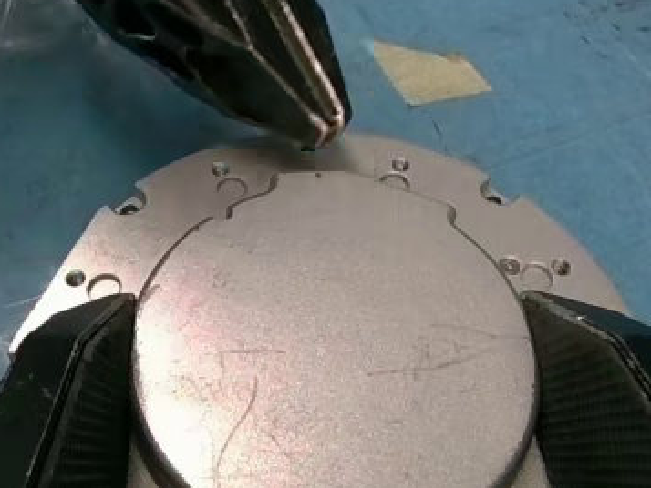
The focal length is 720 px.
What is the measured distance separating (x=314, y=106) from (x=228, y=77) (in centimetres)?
1.5

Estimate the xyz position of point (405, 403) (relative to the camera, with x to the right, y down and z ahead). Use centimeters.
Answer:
(1.0, 2.0, 9.1)

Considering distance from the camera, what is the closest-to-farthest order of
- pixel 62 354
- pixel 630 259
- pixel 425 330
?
pixel 62 354
pixel 425 330
pixel 630 259

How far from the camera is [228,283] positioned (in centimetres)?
10.1

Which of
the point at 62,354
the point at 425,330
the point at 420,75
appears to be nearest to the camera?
the point at 62,354

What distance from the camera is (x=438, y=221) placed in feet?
0.360

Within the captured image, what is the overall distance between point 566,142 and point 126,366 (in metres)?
0.138

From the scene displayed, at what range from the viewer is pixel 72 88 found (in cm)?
18.2

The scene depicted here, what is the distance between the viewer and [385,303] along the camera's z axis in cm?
10.0

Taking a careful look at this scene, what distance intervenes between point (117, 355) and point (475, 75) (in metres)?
0.145

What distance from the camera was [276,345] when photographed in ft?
0.312

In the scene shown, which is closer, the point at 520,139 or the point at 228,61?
the point at 228,61

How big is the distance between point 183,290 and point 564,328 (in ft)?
0.164

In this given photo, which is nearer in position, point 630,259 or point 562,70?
point 630,259

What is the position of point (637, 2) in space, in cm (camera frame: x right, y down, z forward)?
(9.4, -7.3, 22.9)

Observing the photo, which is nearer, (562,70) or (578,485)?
(578,485)

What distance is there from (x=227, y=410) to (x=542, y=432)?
40 millimetres

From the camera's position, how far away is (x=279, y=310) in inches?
3.88

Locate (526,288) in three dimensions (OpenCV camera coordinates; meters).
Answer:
(0.029, 0.007, 0.111)

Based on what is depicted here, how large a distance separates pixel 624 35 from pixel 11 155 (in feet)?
0.572

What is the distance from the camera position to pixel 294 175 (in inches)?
4.53

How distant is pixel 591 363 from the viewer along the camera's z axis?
0.286 feet

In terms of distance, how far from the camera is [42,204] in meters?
0.159
